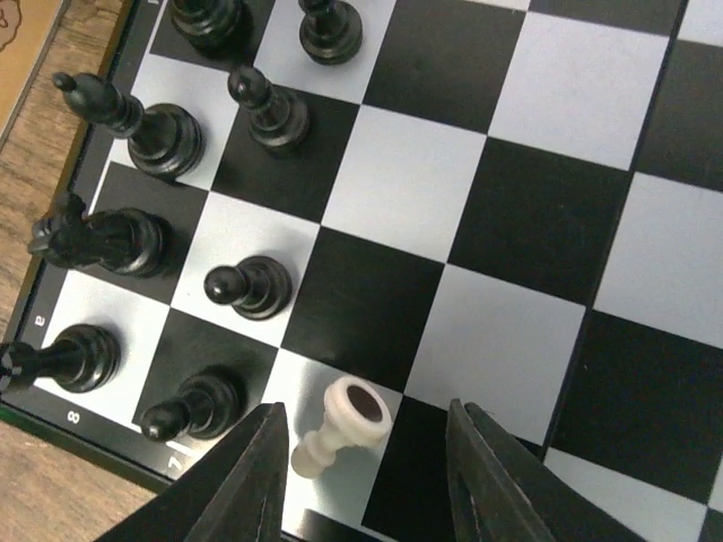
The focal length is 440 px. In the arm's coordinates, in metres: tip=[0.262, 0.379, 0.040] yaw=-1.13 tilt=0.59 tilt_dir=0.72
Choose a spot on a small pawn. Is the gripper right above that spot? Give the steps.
Small pawn: at (357, 417)
Going straight down, the gripper lands at: (366, 429)
Gap right in the image ≈ 0.000 m
Gap up in the image ≈ 0.004 m
Image right, in the arm's axes = (cos(yaw), sin(yaw)) = (cos(-1.13), sin(-1.13)) = (0.427, -0.904)
Image up, in the arm's axes = (-sin(yaw), cos(yaw)) = (0.904, 0.427)
Move = gap right · image right + gap up · image up = 0.000 · (0.427, -0.904) + 0.004 · (0.904, 0.427) = (0.004, 0.002) m
New position = tip + move = (0.262, 0.379) + (0.004, 0.002) = (0.266, 0.381) m
Distance to move = √(0.004² + 0.002²) = 0.004 m
Lined up (within 0.02 m)? 0.004 < 0.02, so yes
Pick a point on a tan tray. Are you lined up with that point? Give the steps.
Tan tray: at (28, 22)
Going straight down, the gripper lands at: (366, 429)
Gap right in the image ≈ -0.111 m
Gap up in the image ≈ 0.119 m
Image right, in the arm's axes = (cos(yaw), sin(yaw)) = (cos(-1.13), sin(-1.13)) = (0.427, -0.904)
Image up, in the arm's axes = (-sin(yaw), cos(yaw)) = (0.904, 0.427)
Move = gap right · image right + gap up · image up = -0.111 · (0.427, -0.904) + 0.119 · (0.904, 0.427) = (0.060, 0.151) m
New position = tip + move = (0.262, 0.379) + (0.060, 0.151) = (0.322, 0.530) m
Distance to move = √(0.060² + 0.151²) = 0.162 m
Lined up (within 0.02 m)? 0.162 ≥ 0.02, so no
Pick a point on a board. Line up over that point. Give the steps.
Board: at (490, 219)
Going straight down, the gripper lands at: (366, 429)
Gap right in the image ≈ 0.028 m
Gap up in the image ≈ 0.046 m
Image right, in the arm's axes = (cos(yaw), sin(yaw)) = (cos(-1.13), sin(-1.13)) = (0.427, -0.904)
Image up, in the arm's axes = (-sin(yaw), cos(yaw)) = (0.904, 0.427)
Move = gap right · image right + gap up · image up = 0.028 · (0.427, -0.904) + 0.046 · (0.904, 0.427) = (0.054, -0.006) m
New position = tip + move = (0.262, 0.379) + (0.054, -0.006) = (0.316, 0.373) m
Distance to move = √(0.054² + (-0.006)²) = 0.054 m
Lined up before moving (within 0.02 m)? 0.054 ≥ 0.02, so no
